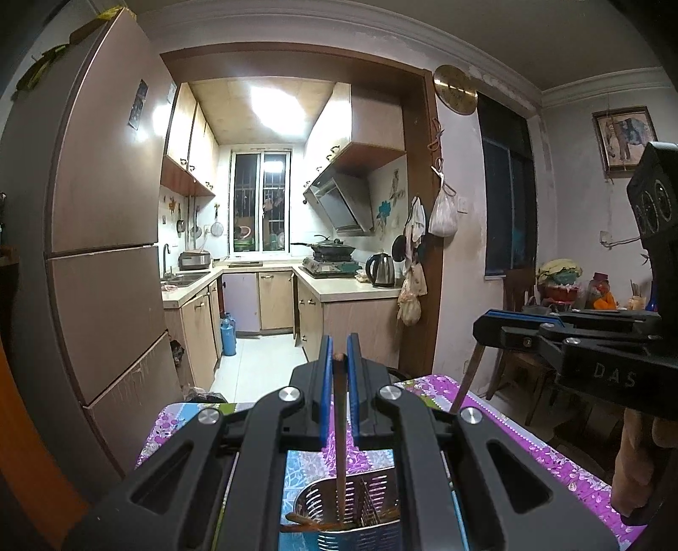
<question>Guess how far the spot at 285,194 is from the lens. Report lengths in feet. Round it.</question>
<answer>11 feet</answer>
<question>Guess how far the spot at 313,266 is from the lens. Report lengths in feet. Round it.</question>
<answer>7 feet</answer>
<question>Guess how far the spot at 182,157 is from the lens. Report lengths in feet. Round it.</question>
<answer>5 feet</answer>
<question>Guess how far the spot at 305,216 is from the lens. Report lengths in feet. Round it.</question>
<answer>10 feet</answer>
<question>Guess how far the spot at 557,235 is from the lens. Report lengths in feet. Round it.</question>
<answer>5 feet</answer>
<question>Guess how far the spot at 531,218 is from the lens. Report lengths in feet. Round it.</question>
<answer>5 feet</answer>
